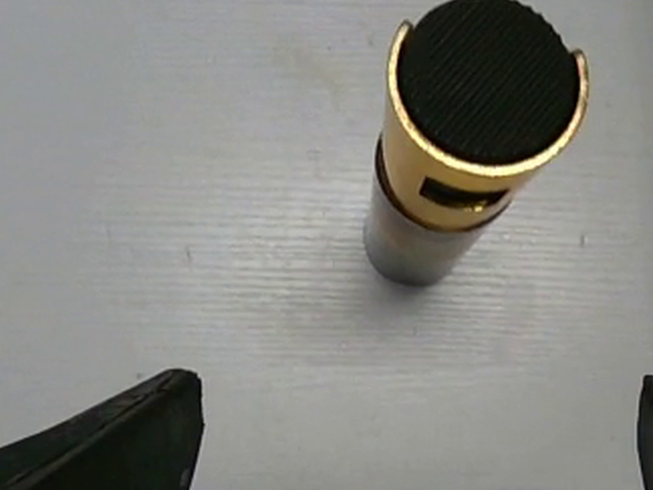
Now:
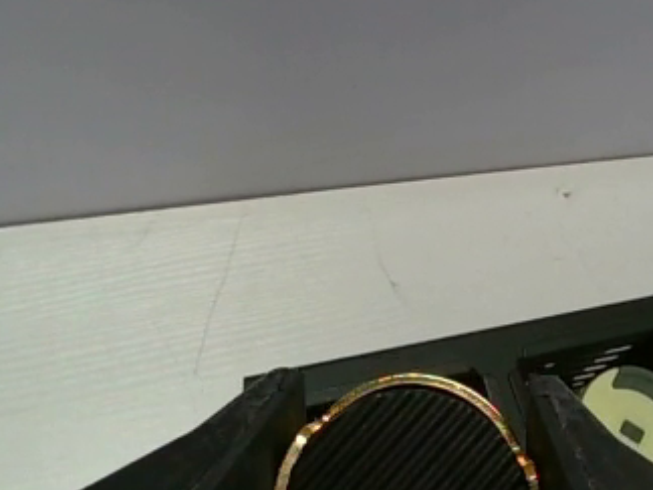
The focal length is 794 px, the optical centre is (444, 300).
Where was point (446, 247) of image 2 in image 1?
out of view
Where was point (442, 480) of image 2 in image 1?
moved
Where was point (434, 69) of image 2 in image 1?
out of view
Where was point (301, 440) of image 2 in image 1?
on the gripper
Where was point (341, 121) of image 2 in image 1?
out of view
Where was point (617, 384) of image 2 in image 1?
out of view
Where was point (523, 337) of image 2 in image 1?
out of view
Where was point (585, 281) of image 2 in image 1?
out of view
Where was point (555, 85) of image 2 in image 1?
out of view
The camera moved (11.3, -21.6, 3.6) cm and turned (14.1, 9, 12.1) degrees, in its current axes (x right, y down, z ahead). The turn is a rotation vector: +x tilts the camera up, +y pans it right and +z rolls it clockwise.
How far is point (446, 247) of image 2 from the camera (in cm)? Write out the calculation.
Same point in image 1: out of view, so can't triangulate
Depth ≈ 47.3 cm
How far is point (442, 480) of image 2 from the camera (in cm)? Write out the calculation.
Same point in image 1: it moved, so can't triangulate
Depth ≈ 12.0 cm
